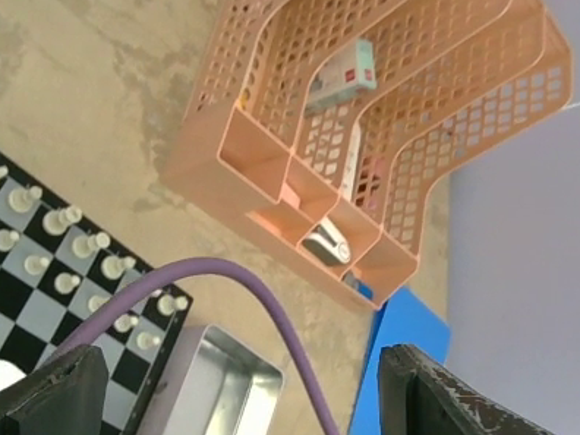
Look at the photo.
Query: Depth ordering question: the surface at [220, 425] in front of the surface at [286, 44] relative to the camera?
Result: yes
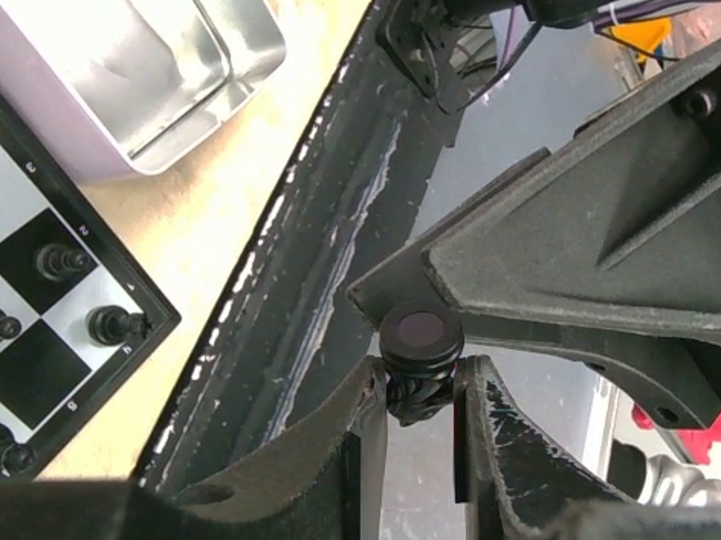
Query: Depth ordering question: the shiny metal tray at [145, 25] in front of the surface at [399, 139] relative to the camera?
Result: yes
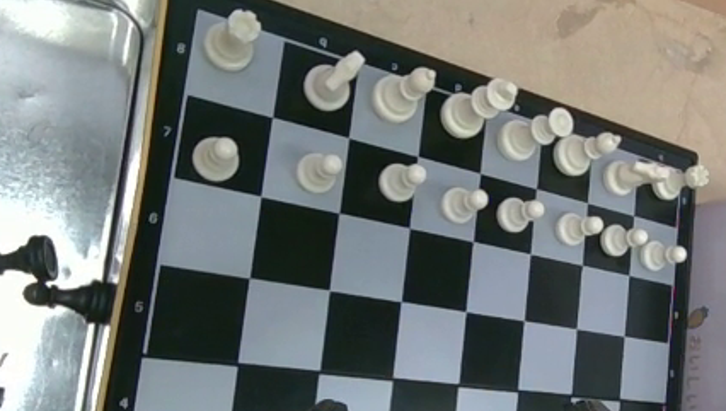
Query: Depth ordering question: the surface at [374, 167] in front of the surface at [668, 304] relative to the camera?
Result: yes
